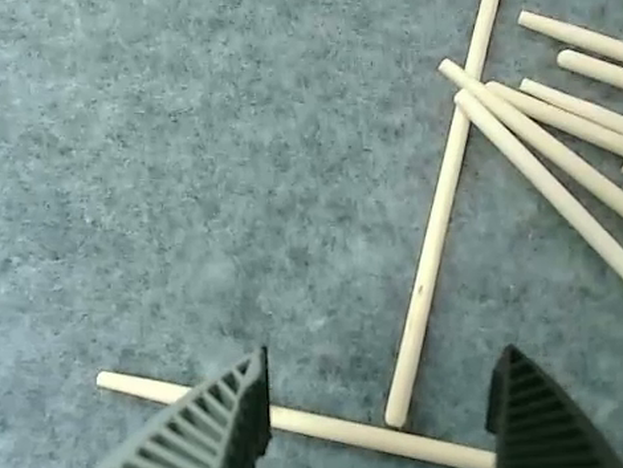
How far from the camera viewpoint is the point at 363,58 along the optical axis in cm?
20.3

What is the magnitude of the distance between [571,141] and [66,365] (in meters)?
0.168

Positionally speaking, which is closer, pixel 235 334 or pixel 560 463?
pixel 560 463

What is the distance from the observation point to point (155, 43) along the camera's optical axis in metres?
0.213

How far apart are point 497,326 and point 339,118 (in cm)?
8.3

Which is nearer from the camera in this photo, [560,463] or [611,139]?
[560,463]

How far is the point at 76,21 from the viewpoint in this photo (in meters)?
0.219

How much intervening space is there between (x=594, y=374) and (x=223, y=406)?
0.112 meters

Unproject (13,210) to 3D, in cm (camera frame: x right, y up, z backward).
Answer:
(-9.5, 0.7, -19.7)

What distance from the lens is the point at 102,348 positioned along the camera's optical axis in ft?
0.590

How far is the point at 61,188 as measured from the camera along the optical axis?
19.8 centimetres

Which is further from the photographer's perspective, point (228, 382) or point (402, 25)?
point (402, 25)

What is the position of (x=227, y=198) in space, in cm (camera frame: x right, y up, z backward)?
(-2.7, 1.1, -19.1)

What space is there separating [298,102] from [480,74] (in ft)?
0.196

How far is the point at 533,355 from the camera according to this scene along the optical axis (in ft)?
0.548

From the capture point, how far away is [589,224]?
17.2 centimetres

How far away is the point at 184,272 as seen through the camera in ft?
0.606

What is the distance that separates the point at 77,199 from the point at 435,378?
0.410ft

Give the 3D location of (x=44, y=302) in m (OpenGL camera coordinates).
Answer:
(-0.082, -0.021, -0.186)

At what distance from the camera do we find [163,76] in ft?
0.683

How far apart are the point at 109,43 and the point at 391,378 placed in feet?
0.489
